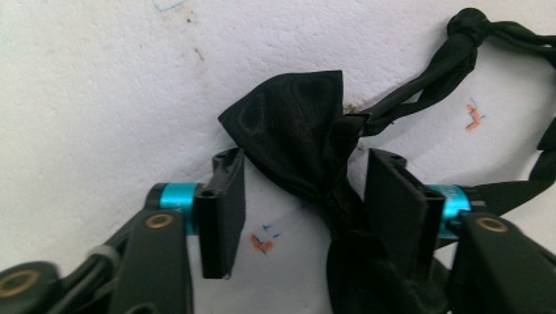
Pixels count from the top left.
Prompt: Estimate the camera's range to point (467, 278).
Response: 6.0 cm

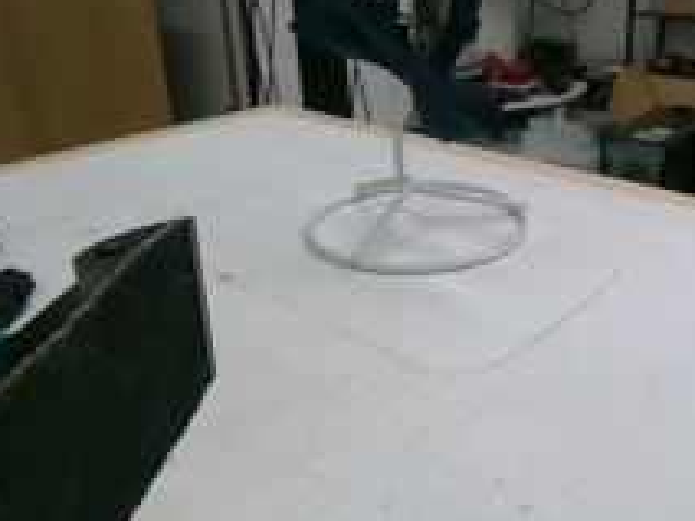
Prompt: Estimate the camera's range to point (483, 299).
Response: 35.5 cm

